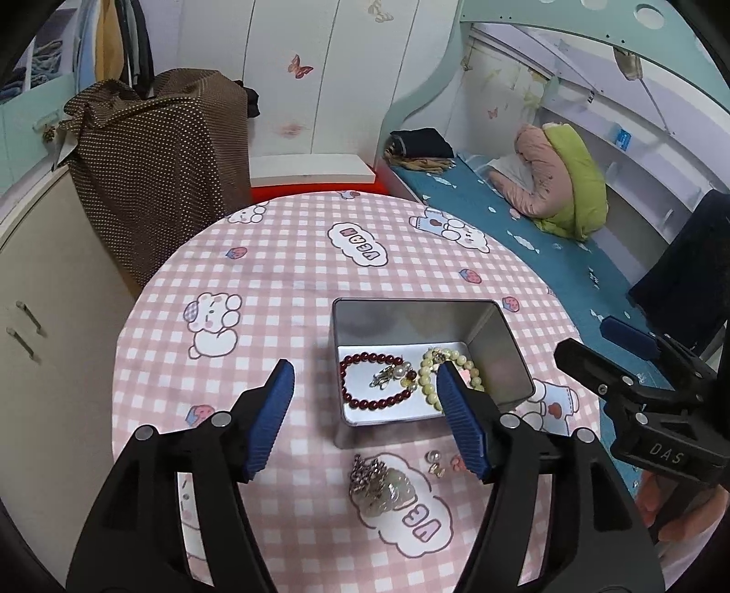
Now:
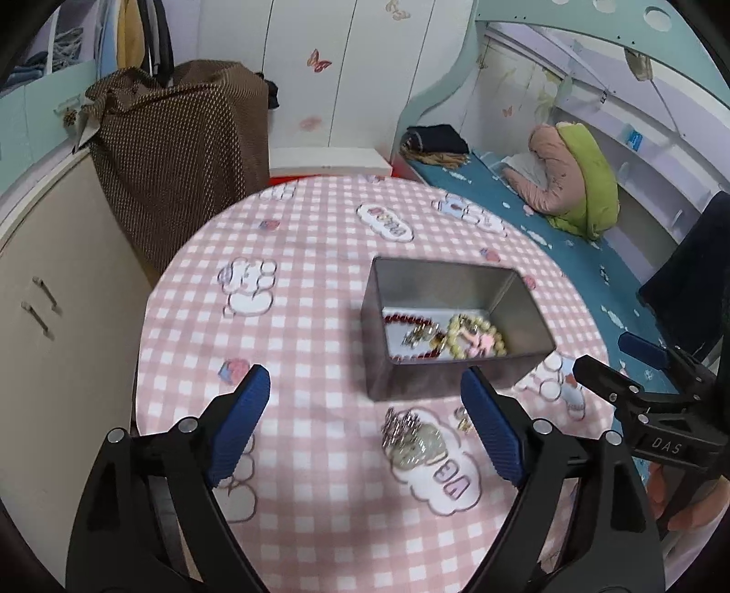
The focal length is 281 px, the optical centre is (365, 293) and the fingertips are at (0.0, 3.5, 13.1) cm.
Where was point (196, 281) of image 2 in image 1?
[163, 318]
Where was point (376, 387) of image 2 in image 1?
[341, 434]
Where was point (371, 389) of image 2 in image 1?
[337, 436]
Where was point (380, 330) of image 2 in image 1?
[340, 378]
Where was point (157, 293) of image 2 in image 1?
[126, 332]
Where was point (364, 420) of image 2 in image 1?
[330, 467]
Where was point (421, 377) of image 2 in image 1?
[387, 425]
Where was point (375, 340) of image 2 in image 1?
[338, 385]
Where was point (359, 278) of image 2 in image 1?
[327, 313]
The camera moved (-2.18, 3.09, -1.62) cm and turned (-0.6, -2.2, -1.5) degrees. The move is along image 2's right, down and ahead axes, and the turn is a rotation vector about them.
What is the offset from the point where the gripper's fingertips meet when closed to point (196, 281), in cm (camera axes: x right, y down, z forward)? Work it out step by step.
In image 1: (163, 318)
Lens distortion: too large to triangulate
Estimated depth ≈ 25.6 cm
Right of the camera ≈ -17.7 cm
Down from the camera ≈ -1.3 cm
From the fingertips = (right, down, depth) − fingertips = (-17.7, -1.3, 25.6) − (0.0, 3.5, 13.1) = (-17.7, -4.8, 12.5) cm
Is that point where the fingertips would close? no
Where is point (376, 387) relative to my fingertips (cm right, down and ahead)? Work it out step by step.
In image 1: (341, 434)
Lens distortion: too large to triangulate
Estimated depth ≈ 19.3 cm
Right of the camera ≈ 0.8 cm
Down from the camera ≈ 6.7 cm
From the fingertips = (right, down, depth) − fingertips = (0.8, 6.7, 19.3) − (0.0, 3.5, 13.1) = (0.8, 3.2, 6.2) cm
Is that point where the fingertips would close? no
